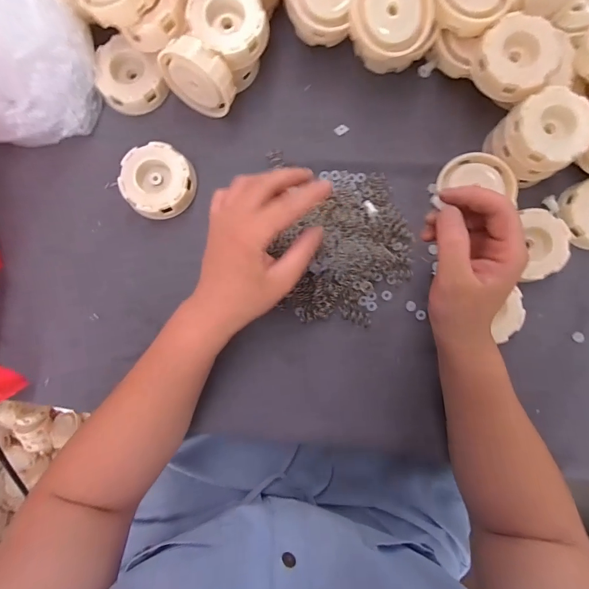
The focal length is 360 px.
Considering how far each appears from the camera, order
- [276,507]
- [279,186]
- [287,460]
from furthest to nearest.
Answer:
[287,460] → [276,507] → [279,186]

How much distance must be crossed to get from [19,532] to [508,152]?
1.598ft

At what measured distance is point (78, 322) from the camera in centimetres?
34.0

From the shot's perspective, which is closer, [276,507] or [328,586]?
[328,586]

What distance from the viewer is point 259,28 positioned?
30.2cm

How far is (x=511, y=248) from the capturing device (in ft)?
0.778

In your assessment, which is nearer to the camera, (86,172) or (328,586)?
(328,586)

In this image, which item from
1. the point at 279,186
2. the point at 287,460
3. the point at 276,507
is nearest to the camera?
the point at 279,186

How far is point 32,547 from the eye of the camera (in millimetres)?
244

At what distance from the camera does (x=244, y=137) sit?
14.34 inches

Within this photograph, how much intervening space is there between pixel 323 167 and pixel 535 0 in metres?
0.227

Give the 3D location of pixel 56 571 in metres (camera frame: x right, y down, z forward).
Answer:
(-0.161, 0.187, 0.246)

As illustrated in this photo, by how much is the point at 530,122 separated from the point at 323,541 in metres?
0.391

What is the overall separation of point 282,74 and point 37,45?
20.7cm

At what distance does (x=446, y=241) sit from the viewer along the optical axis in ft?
0.795

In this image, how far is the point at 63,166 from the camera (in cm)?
35.2

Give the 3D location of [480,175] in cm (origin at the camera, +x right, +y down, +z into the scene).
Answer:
(17.0, -10.9, 33.2)

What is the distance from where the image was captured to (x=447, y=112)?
362mm

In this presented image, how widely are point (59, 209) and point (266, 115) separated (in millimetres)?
219

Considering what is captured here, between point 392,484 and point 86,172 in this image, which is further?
point 392,484

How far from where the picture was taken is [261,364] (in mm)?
350

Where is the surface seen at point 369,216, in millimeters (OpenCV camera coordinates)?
(72, -75, 349)

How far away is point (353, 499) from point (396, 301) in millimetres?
259
